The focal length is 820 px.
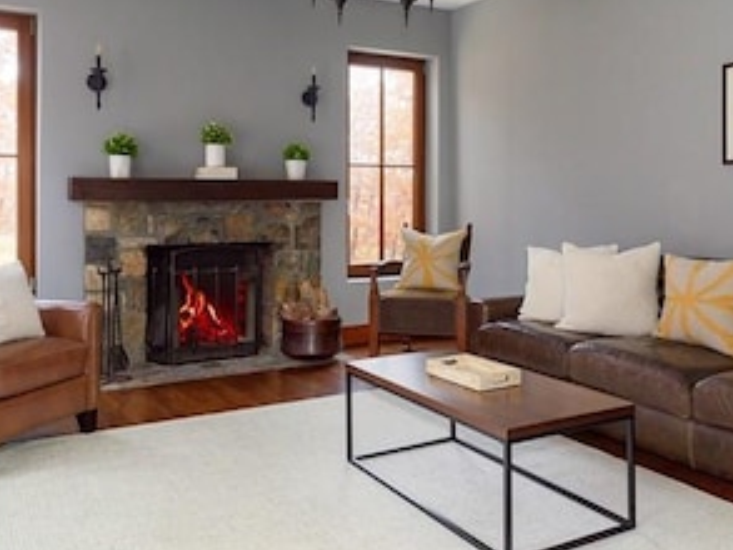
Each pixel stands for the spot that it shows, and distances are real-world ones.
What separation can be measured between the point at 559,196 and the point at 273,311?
2182 mm

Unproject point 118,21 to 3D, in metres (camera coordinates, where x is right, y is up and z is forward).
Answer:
(-1.63, 1.68, 5.35)

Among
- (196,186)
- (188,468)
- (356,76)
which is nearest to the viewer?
(188,468)

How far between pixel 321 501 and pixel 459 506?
1.68 feet

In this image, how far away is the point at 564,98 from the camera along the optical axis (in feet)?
17.9

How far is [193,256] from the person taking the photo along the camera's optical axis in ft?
18.7

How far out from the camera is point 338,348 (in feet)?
19.6

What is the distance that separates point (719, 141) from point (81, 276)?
3972mm

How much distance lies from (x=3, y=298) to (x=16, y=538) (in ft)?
4.39

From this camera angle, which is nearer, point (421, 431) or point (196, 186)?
point (421, 431)

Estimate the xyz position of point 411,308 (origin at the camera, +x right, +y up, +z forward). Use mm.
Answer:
(309, -211, 5485)

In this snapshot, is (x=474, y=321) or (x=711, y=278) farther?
(x=474, y=321)

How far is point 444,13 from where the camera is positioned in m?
6.56

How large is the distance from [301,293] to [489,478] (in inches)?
115

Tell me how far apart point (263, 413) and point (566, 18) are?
10.7 ft

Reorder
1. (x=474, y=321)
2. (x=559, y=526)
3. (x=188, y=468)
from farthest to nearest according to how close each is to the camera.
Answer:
(x=474, y=321), (x=188, y=468), (x=559, y=526)

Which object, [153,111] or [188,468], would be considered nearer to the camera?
[188,468]

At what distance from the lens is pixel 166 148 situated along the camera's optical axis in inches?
220

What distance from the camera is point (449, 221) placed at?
22.4ft

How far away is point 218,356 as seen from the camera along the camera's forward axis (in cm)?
575

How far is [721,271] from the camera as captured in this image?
374 centimetres

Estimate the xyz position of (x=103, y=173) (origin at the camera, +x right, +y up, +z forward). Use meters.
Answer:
(-1.70, 0.68, 5.40)

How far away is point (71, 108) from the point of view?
5252mm
